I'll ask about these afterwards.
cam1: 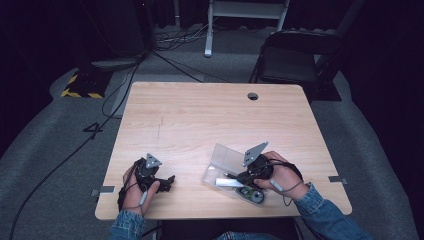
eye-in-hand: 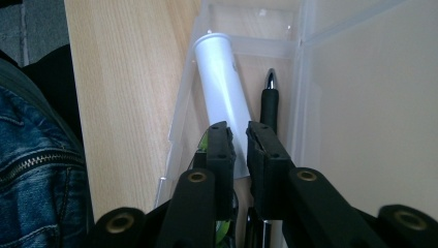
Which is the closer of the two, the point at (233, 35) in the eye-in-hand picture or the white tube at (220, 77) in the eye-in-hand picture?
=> the white tube at (220, 77) in the eye-in-hand picture
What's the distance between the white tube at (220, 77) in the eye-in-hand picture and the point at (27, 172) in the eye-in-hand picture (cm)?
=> 15.6 cm
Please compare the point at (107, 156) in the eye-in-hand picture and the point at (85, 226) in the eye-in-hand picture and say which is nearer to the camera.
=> the point at (107, 156) in the eye-in-hand picture
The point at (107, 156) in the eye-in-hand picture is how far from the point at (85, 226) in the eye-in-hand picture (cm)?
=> 7.3 cm
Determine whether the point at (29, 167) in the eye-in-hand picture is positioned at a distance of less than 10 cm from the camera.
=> no
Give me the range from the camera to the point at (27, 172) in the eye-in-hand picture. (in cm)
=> 16.3 cm
